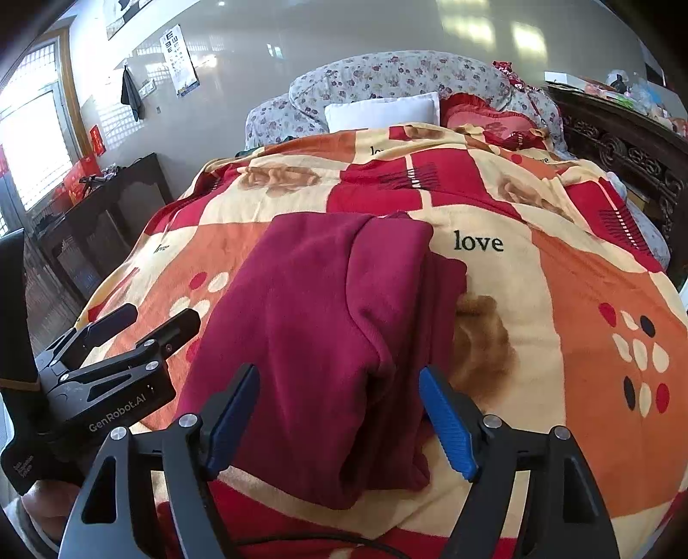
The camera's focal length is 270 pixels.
depth of pixel (x=481, y=389) Roughly 0.169 metres
At what distance from the camera does pixel (x=288, y=247) appear? Roughly 0.241 metres
Which of pixel (x=318, y=283) or pixel (x=149, y=205) is the shorter distance from the camera? Pixel (x=318, y=283)
